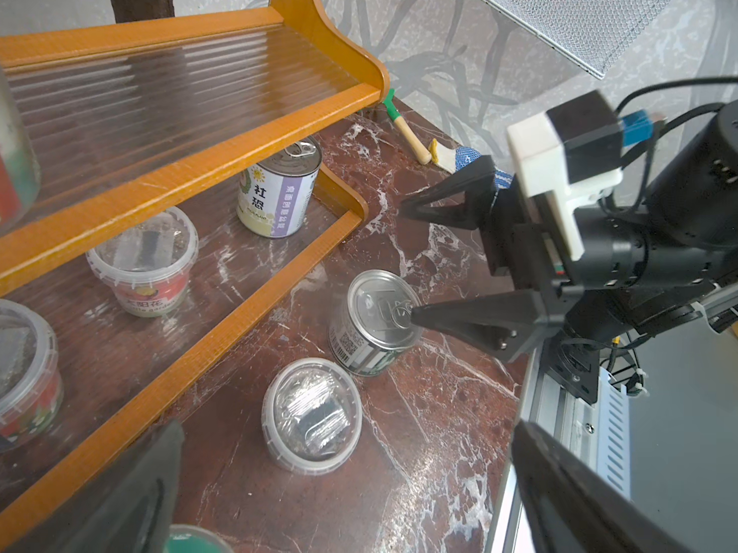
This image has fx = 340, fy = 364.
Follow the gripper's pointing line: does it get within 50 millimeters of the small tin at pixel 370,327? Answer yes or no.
No.
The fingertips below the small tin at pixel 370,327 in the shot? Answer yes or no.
Yes.
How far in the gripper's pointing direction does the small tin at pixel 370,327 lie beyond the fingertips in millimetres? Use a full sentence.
The gripper's remaining advance to be level with the small tin at pixel 370,327 is 167 millimeters.
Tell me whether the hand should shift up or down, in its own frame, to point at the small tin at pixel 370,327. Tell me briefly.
The gripper should go down.
